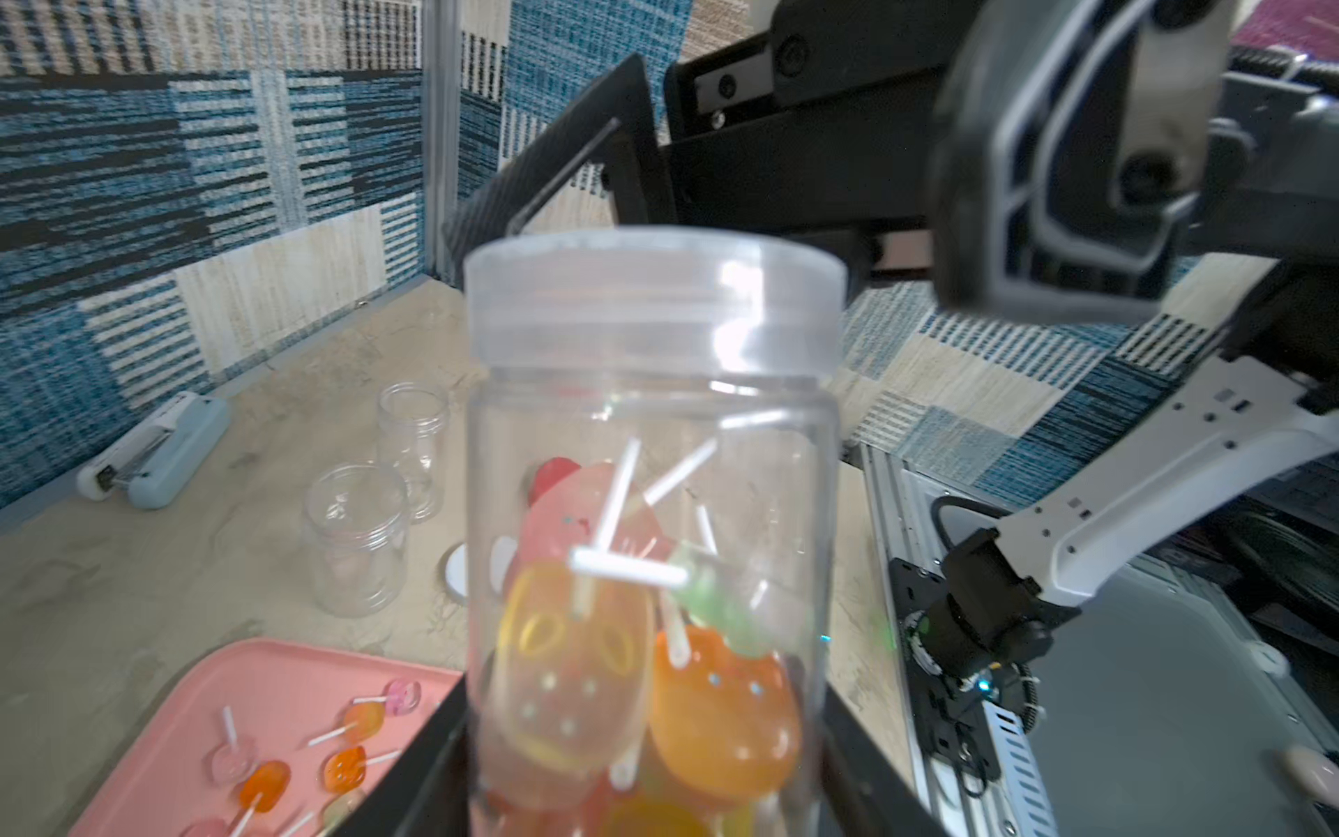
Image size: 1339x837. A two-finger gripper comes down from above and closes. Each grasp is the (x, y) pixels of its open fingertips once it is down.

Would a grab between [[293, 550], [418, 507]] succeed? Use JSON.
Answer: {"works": true}

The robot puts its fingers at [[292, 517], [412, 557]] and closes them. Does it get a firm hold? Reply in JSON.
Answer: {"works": true}

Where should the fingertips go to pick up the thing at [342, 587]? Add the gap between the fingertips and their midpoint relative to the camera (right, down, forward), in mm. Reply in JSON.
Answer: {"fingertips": [[288, 547], [425, 511]], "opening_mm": 84, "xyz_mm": [-204, 82, 336]}

